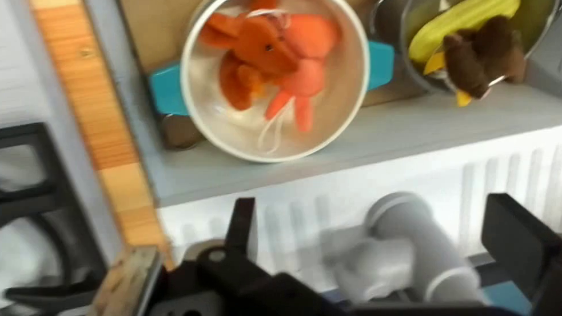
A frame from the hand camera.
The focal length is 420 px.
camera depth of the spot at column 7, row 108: 8.4 inches
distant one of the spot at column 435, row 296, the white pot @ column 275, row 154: The white pot @ column 275, row 154
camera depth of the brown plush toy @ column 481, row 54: 11.8 inches
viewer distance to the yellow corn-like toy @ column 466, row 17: 12.5 inches
